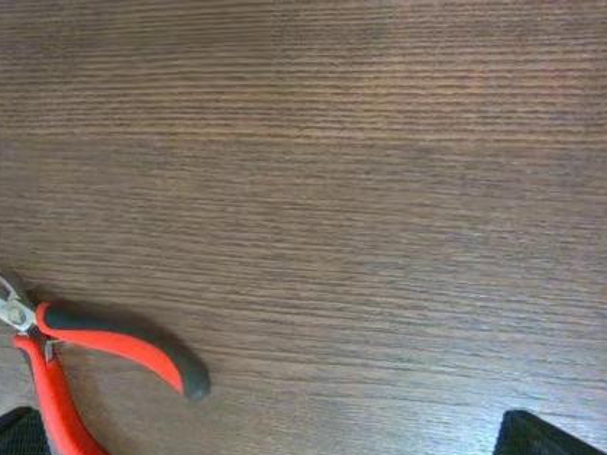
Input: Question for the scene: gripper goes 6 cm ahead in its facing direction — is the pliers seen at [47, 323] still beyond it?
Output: yes
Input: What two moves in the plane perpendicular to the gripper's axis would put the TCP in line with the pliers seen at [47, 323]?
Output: Go 0.096 m to the left and 0.039 m down.
